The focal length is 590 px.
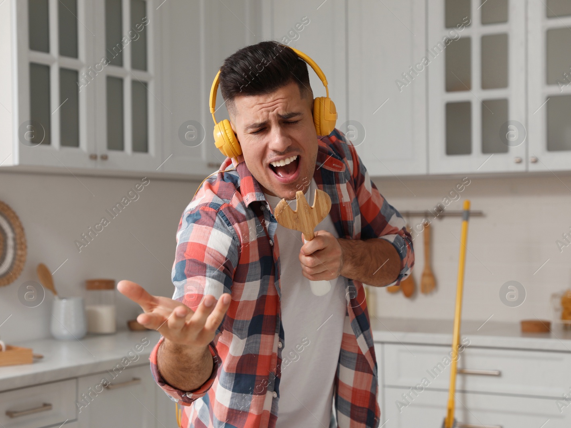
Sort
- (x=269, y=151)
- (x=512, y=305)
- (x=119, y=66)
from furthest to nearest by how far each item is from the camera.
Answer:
(x=512, y=305) → (x=119, y=66) → (x=269, y=151)

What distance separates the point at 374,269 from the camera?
1199mm

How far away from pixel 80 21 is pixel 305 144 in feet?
5.26

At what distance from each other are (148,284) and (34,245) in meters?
0.72

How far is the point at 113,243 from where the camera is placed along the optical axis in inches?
114

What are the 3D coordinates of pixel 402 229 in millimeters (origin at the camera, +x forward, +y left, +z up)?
(1374, -270, -36)

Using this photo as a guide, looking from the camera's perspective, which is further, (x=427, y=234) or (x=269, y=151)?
(x=427, y=234)

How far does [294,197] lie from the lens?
1.11 metres

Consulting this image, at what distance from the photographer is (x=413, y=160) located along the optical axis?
281 cm

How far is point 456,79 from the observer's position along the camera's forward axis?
9.08 feet

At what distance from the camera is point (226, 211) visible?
42.5 inches

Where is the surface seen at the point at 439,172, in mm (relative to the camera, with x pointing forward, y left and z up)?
(2765, -714, 194)

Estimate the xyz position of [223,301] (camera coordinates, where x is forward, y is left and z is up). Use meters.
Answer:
(0.79, 0.08, -0.12)

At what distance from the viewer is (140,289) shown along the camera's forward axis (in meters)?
0.75

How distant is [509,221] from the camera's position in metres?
2.95

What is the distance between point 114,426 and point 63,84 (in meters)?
1.31

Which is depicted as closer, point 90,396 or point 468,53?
point 90,396

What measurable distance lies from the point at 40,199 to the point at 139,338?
746 mm

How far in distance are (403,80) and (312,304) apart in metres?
1.87

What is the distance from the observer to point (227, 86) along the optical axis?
1.13 metres

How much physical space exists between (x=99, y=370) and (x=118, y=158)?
87cm

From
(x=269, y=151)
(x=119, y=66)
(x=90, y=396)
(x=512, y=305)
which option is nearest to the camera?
(x=269, y=151)

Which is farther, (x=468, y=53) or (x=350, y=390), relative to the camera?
(x=468, y=53)
